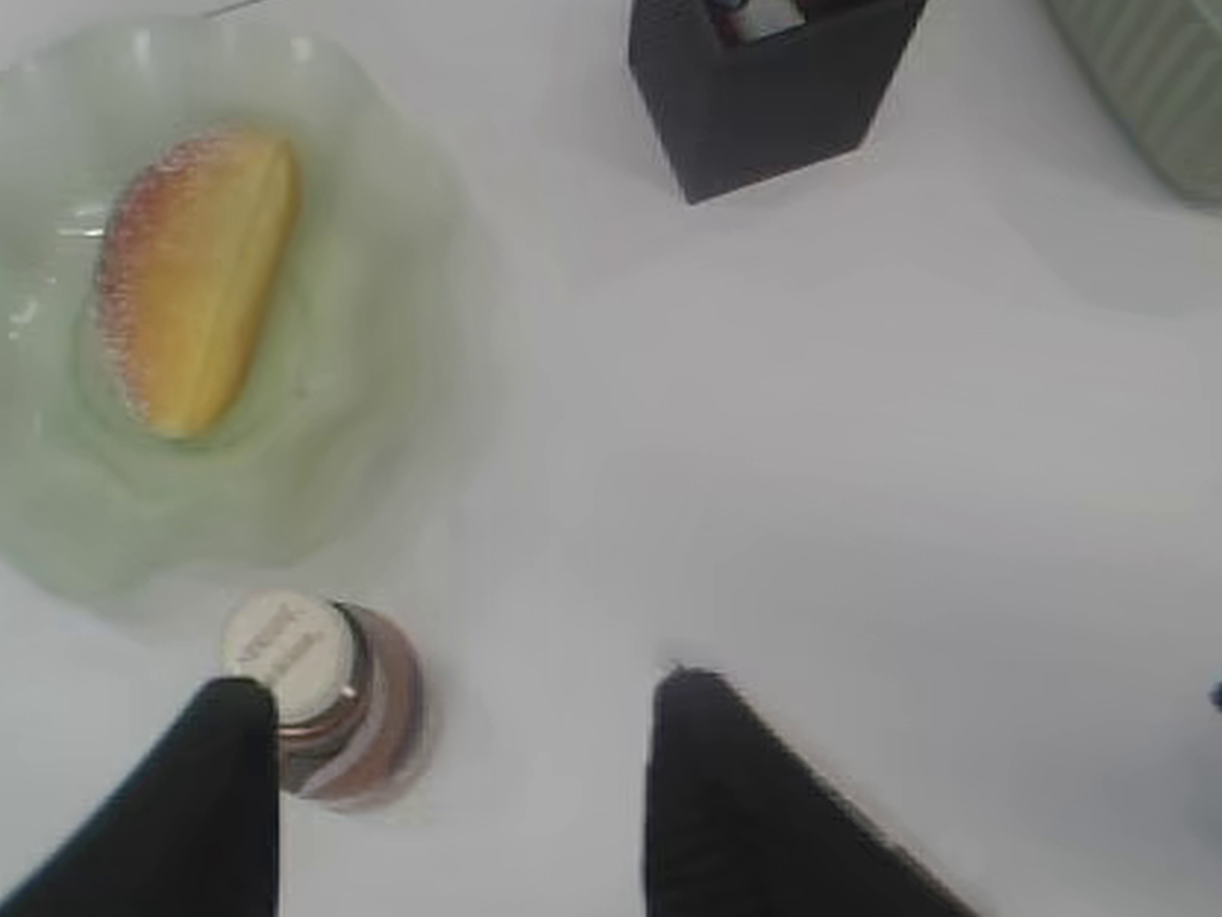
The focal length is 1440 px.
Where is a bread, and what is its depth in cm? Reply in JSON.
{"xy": [201, 227], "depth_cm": 50.0}
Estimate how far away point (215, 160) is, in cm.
51.2
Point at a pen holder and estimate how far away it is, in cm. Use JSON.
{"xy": [747, 110], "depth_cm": 49.7}
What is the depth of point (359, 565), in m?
0.521
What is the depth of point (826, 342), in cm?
53.6
